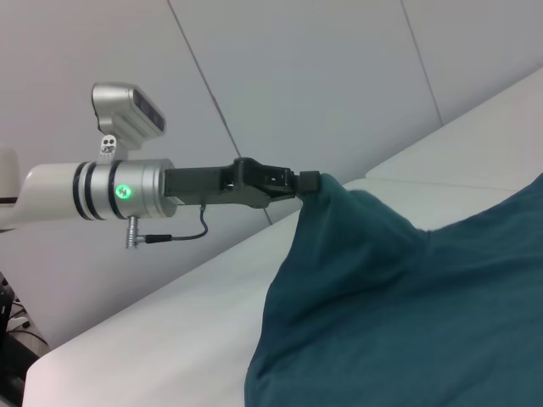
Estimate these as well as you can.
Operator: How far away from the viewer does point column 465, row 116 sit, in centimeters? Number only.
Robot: 94.5
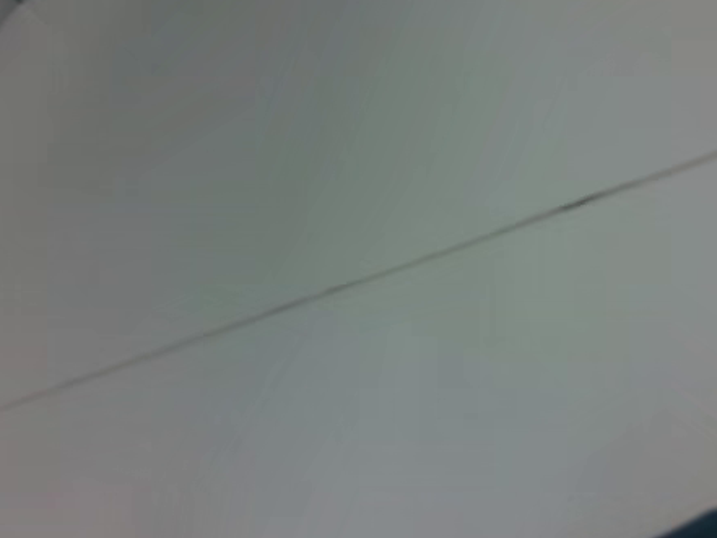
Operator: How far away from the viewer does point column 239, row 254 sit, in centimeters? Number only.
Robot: 47.7
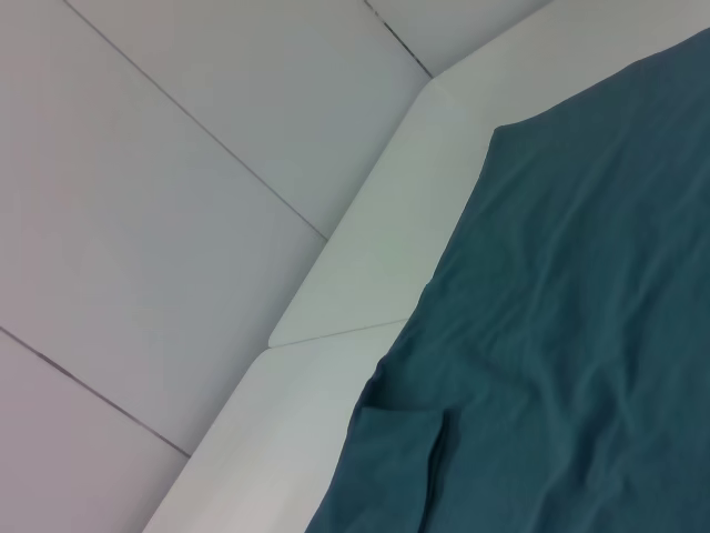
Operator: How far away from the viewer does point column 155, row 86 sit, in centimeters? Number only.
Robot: 95.2
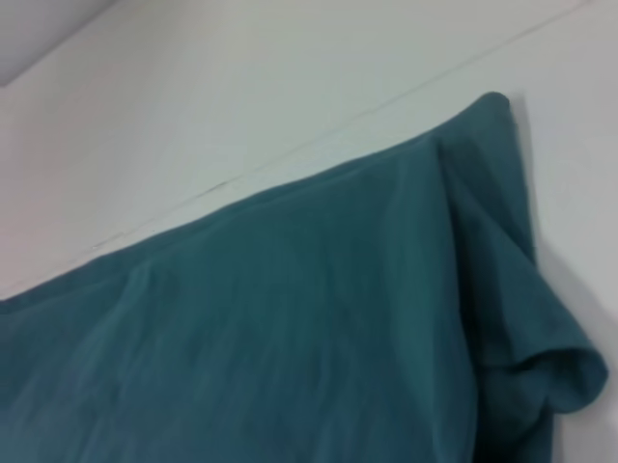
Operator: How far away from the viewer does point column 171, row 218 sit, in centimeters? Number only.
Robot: 48.0
